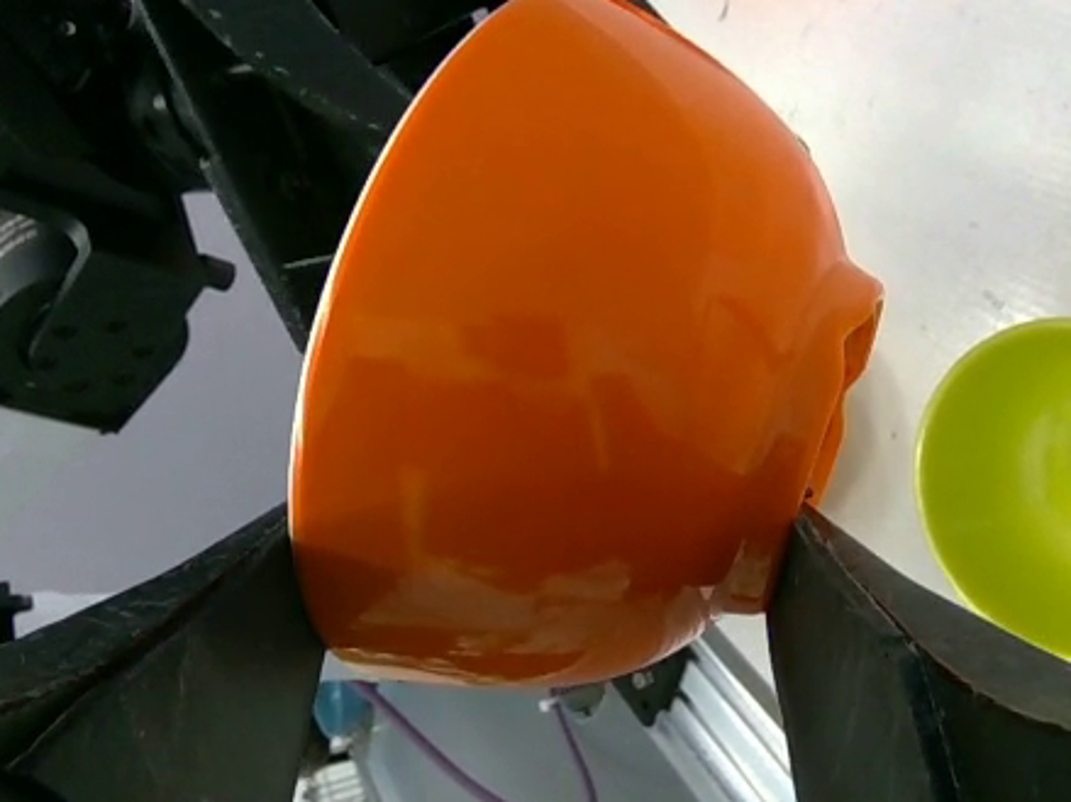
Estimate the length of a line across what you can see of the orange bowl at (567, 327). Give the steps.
Physical size ≈ 9.2 cm
Edge pixels: (477, 683), (690, 45)
Apparent size = √((690 − 477)² + (683 − 45)²) = 673 px
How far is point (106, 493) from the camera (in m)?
0.754
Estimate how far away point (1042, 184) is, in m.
0.360
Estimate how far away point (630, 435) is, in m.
0.114
